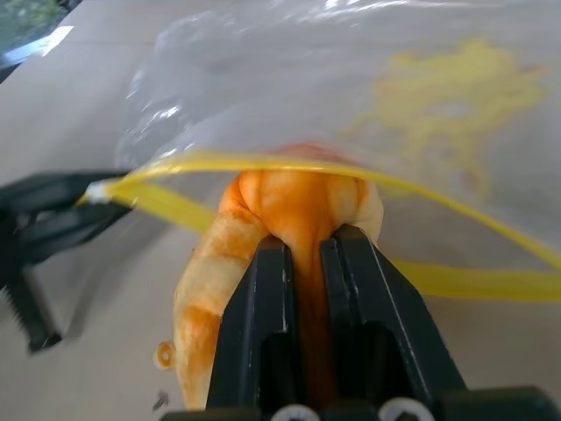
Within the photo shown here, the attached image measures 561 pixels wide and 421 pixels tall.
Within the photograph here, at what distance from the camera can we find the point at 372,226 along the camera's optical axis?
0.100 metres

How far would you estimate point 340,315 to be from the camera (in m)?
0.063

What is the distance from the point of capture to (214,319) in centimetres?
8.6

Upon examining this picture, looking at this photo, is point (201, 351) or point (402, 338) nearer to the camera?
point (402, 338)

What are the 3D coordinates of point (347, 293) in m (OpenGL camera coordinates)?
(0.014, -0.016, -0.065)

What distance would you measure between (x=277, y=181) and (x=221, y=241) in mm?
23

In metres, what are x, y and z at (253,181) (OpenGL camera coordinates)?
(-0.006, 0.008, -0.097)

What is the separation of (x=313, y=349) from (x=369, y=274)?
0.74 inches

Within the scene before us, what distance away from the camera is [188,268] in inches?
4.04

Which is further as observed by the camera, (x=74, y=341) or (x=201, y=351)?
(x=74, y=341)

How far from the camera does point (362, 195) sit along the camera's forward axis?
9.6 centimetres

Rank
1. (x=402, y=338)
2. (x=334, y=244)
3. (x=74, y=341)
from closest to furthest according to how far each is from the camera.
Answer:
(x=402, y=338), (x=334, y=244), (x=74, y=341)

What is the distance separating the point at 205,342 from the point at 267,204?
38 mm

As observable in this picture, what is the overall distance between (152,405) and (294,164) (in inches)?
4.87

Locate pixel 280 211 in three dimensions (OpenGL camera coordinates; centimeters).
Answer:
(0.1, -0.1, -8.7)

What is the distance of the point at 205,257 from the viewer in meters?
0.097

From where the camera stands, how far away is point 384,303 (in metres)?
0.062

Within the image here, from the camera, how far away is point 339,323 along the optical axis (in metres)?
0.063

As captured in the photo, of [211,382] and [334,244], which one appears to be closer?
[211,382]

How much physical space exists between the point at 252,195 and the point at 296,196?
0.015 meters

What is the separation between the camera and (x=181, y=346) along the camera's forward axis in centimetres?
9.0

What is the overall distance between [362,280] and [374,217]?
0.038 meters

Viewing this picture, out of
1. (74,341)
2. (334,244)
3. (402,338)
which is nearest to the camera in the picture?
(402,338)
